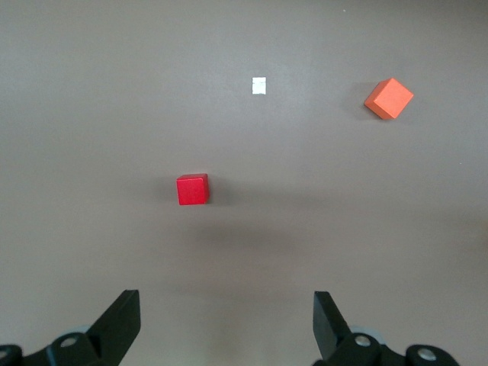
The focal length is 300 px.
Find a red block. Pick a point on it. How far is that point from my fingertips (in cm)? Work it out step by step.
Where the fingertips would meet: pixel (227, 298), depth ≈ 16.4 cm
Red block: pixel (192, 186), depth ≈ 53.5 cm
Ahead = object depth − fingertip depth = 53.5 − 16.4 = 37.1 cm
Right of the fingertips ≈ -8.7 cm
Down from the fingertips ≈ -6.2 cm
Distance = √(ahead² + right² + down²) = √(37.1² + (-8.7)² + (-6.2)²) = 38.6 cm
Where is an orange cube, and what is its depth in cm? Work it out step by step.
Position in the image: (390, 97)
Edges: (375, 88), (402, 109)
Span in pixels = √((402 − 375)² + (109 − 88)²) = 34 px
Real span ≈ 5.7 cm
Depth = focal length × real span / span in pixels = 300 × 5.7 / 34 = 50.3 cm
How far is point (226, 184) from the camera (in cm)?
57.7
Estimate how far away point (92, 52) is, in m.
0.532
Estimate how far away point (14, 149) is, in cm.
57.1
